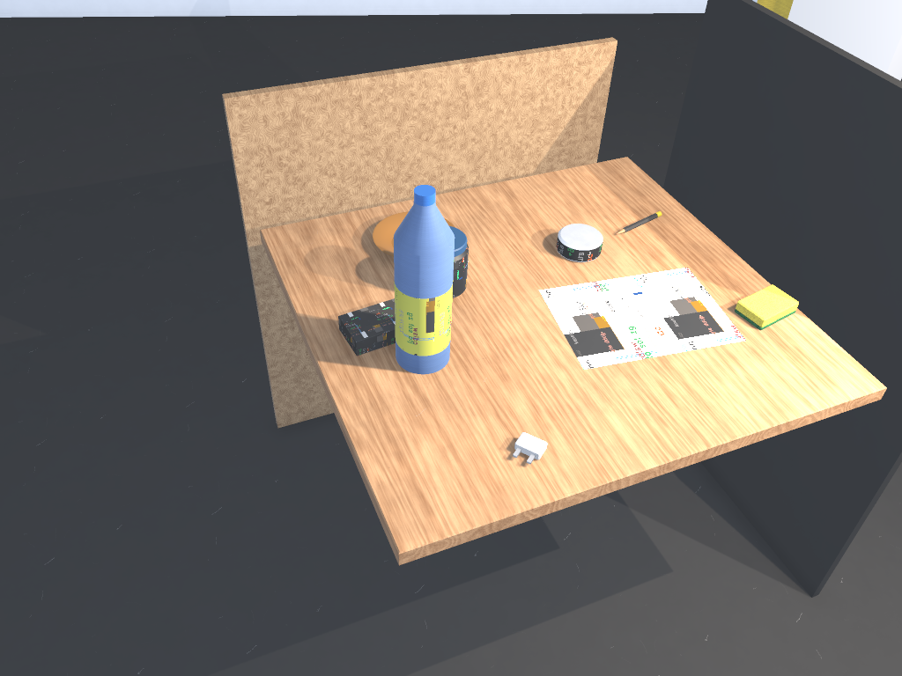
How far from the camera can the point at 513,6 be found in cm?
430.7

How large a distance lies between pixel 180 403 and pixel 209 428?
128mm

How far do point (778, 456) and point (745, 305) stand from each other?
1.791 ft

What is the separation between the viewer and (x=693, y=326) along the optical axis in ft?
4.605

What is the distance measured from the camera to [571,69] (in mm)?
1782

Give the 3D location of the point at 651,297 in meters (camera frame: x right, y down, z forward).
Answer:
(0.358, -0.072, 1.459)

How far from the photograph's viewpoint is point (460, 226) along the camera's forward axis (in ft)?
5.272

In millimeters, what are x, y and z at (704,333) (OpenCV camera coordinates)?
(431, -8, 1392)

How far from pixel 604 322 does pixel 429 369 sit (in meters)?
0.328

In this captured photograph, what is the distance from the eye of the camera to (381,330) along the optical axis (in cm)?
132.4

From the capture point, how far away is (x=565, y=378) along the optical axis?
4.264 ft

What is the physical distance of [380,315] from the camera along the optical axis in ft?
4.433

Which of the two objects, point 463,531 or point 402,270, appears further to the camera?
point 402,270

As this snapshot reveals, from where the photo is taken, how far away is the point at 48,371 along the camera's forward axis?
226.0 centimetres

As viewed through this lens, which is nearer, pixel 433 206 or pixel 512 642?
pixel 433 206

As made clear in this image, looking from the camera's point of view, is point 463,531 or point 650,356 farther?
point 650,356

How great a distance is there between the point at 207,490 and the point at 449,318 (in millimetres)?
1012
